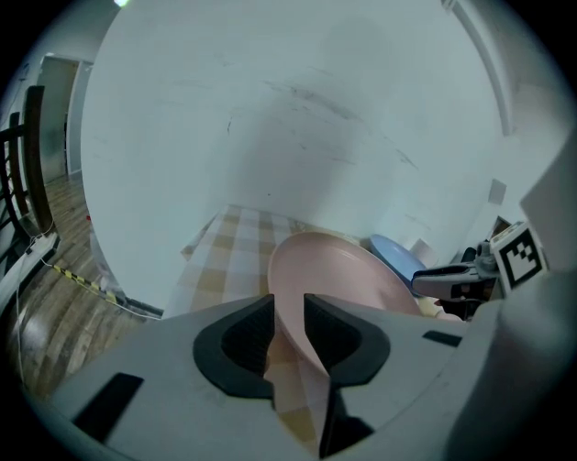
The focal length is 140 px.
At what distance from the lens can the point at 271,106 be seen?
8.59 inches

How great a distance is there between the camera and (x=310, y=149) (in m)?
0.275

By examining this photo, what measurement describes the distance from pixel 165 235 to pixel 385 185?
0.651m

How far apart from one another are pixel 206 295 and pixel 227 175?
248 millimetres

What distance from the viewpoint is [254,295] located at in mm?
146

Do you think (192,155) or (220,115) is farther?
(192,155)

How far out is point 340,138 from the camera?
0.879 feet

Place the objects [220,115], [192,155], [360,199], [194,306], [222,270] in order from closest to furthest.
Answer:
[194,306], [222,270], [220,115], [192,155], [360,199]

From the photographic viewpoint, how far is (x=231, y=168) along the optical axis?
271 mm

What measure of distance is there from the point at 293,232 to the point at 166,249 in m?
0.386

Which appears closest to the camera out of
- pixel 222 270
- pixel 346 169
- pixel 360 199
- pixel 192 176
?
pixel 222 270

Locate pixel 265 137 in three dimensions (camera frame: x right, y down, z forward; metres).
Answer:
(-0.048, -0.191, 0.250)

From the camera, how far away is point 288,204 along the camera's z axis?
0.335m

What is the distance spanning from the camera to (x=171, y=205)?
0.933 ft

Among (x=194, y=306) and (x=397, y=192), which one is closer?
(x=194, y=306)

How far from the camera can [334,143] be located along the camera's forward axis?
0.894 feet

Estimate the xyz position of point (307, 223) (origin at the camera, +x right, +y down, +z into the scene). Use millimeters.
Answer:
(52, -20, 365)

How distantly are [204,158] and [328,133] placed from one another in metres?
0.276

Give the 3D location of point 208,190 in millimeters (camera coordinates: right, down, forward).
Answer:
(-184, -93, 285)

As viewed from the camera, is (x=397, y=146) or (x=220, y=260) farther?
(x=397, y=146)

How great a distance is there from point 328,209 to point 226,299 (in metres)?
0.315

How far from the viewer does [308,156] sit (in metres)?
0.282

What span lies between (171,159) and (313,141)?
317 millimetres
